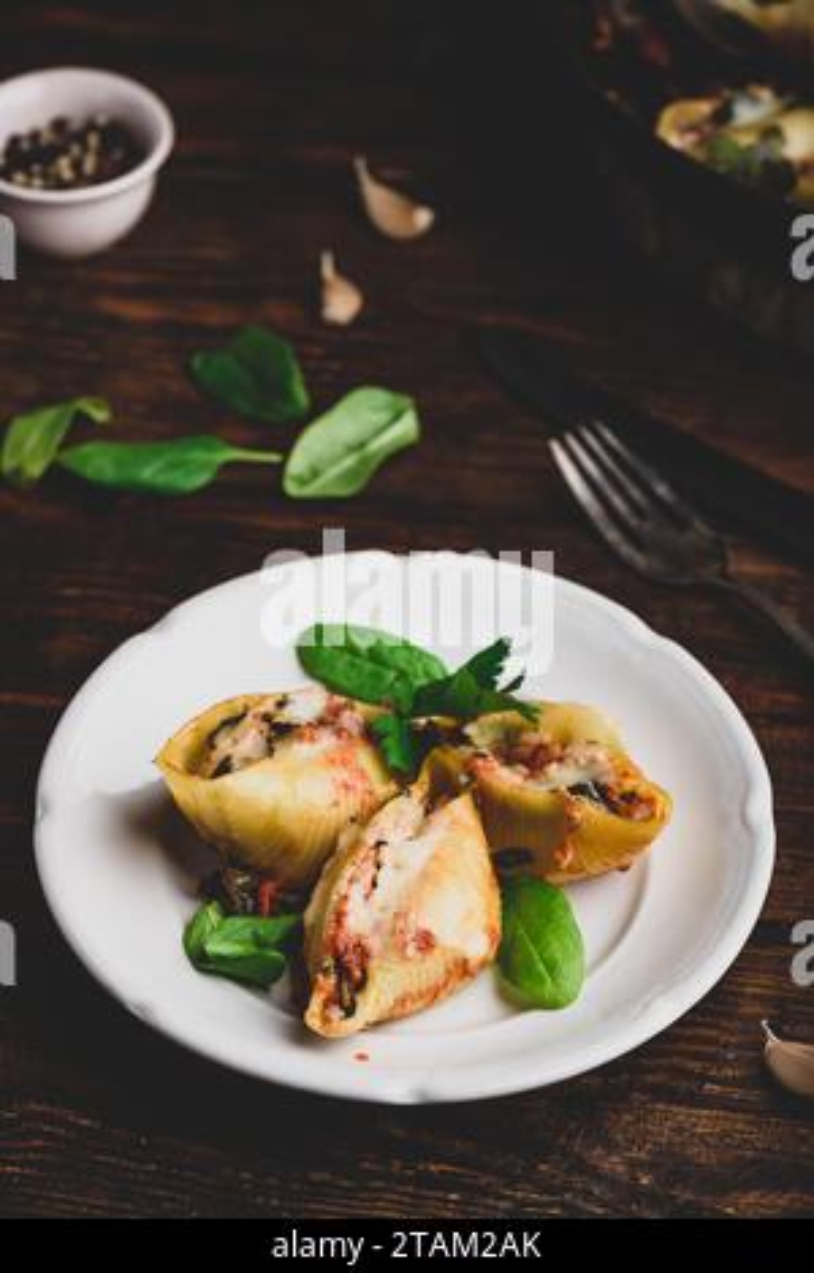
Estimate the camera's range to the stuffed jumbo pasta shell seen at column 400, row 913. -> About 79.2 cm.
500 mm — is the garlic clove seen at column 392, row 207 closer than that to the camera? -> Nope.
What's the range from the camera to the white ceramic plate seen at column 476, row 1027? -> About 80.2 cm.
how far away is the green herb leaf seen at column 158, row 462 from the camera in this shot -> About 99.4 cm.
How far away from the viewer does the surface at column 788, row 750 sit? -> About 92.0 cm.
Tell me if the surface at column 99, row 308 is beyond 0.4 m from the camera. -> Yep.
